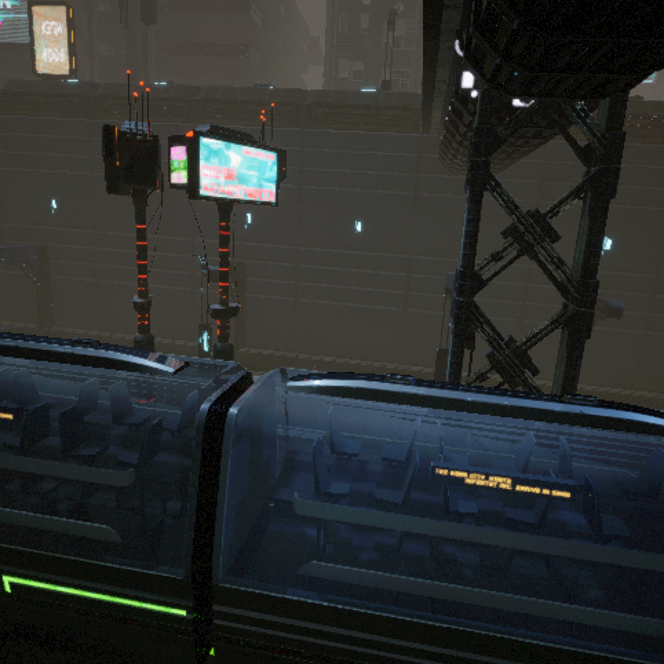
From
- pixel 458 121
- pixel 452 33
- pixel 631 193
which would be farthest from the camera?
pixel 631 193

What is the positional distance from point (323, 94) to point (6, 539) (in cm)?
2187

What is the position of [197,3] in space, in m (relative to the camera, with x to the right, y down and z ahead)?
(-10.15, -25.07, 32.76)

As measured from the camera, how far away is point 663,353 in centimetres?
2137

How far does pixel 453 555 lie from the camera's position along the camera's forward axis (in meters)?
8.22

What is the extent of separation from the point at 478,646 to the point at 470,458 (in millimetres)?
2872

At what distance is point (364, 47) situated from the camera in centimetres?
2924

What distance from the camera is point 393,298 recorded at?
23.2 meters

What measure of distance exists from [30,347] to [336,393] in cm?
543

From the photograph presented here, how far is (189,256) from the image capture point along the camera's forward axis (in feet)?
81.7

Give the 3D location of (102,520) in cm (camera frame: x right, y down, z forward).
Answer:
(-458, 375, 941)

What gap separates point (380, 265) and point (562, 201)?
46.7 feet

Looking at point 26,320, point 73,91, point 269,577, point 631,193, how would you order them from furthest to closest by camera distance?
point 26,320 > point 73,91 > point 631,193 > point 269,577

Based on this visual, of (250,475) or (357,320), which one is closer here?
(250,475)

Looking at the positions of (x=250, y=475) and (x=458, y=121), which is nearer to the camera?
(x=250, y=475)

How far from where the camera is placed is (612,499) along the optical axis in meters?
7.49

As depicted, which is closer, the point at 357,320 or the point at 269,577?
the point at 269,577

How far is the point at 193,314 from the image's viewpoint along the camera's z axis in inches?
1021

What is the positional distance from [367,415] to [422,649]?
11241mm

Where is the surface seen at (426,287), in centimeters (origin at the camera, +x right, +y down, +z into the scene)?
(499, -240, 2271)

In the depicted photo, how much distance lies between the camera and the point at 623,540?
6516 millimetres

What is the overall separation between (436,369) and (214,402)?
13.3 meters

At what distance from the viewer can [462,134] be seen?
1266 cm
